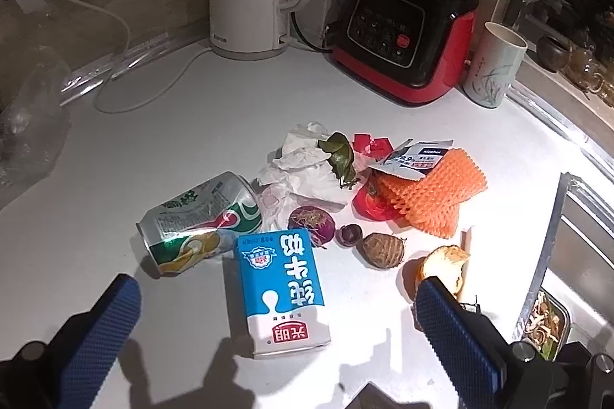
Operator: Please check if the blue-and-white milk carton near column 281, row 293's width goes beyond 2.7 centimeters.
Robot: Yes.
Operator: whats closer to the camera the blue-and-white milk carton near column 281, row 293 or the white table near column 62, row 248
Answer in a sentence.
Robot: Of the blue-and-white milk carton near column 281, row 293 and the white table near column 62, row 248, the one in front from the camera's view is the blue-and-white milk carton.
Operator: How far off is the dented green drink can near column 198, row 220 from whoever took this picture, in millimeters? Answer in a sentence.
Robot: From where the picture was taken, the dented green drink can near column 198, row 220 is about 288 millimeters away.
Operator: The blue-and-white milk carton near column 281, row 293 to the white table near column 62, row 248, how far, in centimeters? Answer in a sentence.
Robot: Measured point to point, the blue-and-white milk carton near column 281, row 293 and the white table near column 62, row 248 are 25.1 centimeters apart.
